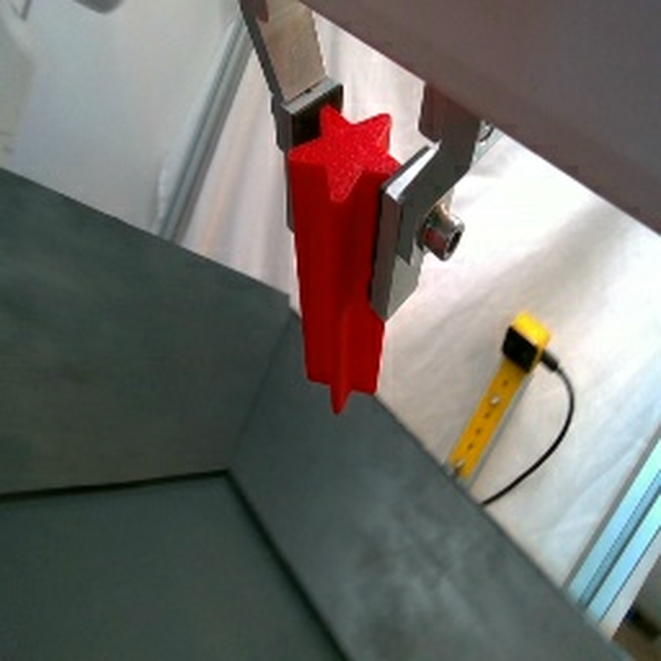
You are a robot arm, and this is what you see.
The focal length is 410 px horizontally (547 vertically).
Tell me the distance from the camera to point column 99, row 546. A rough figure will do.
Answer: 0.34 metres
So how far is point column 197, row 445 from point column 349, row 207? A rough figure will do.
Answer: 0.41 metres
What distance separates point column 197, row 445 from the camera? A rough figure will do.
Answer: 0.48 metres
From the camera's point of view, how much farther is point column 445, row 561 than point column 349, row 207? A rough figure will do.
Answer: 0.33 metres
